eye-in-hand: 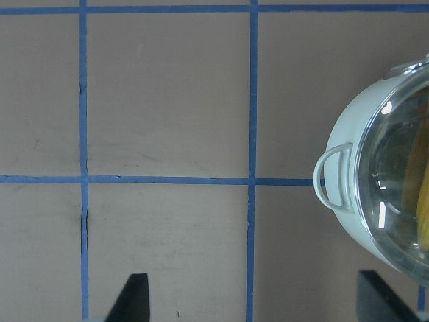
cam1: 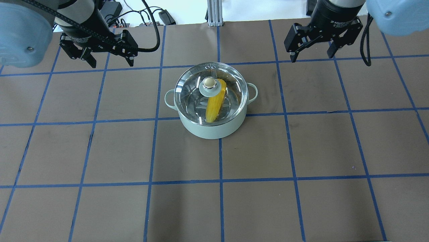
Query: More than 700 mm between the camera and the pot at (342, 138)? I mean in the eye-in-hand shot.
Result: No.
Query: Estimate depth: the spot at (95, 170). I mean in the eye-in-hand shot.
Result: Approximately 492 mm.
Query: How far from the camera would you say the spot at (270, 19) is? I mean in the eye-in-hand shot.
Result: Approximately 459 mm.
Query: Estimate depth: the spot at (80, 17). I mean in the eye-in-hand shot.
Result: Approximately 479 mm.
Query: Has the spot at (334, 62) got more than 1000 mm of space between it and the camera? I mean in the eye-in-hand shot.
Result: No.
